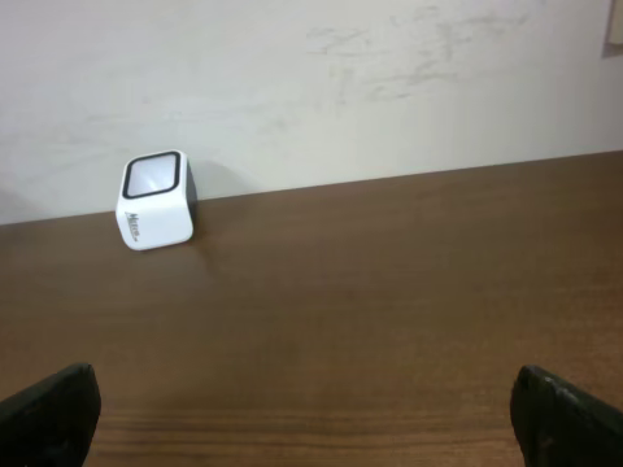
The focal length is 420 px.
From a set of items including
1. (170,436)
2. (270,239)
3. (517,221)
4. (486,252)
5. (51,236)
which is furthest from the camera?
(51,236)

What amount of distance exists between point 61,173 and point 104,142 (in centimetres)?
9.6

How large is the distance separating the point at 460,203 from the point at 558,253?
14.2cm

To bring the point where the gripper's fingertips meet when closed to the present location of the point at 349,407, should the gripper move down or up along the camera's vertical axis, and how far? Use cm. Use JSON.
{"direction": "down", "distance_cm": 8.6}

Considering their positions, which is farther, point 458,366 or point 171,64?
point 171,64

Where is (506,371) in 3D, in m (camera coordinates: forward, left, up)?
(0.298, -0.137, -0.097)

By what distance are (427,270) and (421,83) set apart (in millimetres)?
281

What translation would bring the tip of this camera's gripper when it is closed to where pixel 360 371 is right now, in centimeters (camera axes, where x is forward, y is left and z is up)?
(22.3, -3.9, -7.0)

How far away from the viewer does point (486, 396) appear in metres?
0.28

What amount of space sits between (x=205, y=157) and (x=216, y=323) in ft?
1.03

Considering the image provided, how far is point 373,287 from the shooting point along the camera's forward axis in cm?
40.5

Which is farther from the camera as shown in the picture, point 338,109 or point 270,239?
point 338,109

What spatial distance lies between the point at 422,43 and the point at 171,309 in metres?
0.44

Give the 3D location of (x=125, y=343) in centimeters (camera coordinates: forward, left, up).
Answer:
(38.7, 17.3, -10.2)

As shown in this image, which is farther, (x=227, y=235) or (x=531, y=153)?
(x=531, y=153)

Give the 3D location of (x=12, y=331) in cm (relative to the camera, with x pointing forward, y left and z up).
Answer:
(43.1, 31.3, -10.3)

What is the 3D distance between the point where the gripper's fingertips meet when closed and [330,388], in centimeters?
22.7

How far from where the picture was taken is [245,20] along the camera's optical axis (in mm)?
536

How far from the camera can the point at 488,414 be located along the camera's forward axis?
271 millimetres

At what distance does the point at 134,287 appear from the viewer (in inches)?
18.50

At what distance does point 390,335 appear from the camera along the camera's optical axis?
34.6 centimetres

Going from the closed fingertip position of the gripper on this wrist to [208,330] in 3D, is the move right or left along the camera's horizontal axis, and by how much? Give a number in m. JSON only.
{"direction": "left", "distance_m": 0.093}

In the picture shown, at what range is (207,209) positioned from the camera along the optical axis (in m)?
0.62

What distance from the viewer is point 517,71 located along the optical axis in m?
0.55

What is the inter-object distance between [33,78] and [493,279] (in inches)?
25.57

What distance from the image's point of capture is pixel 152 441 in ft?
0.95

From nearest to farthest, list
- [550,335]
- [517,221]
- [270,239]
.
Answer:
[550,335] < [517,221] < [270,239]
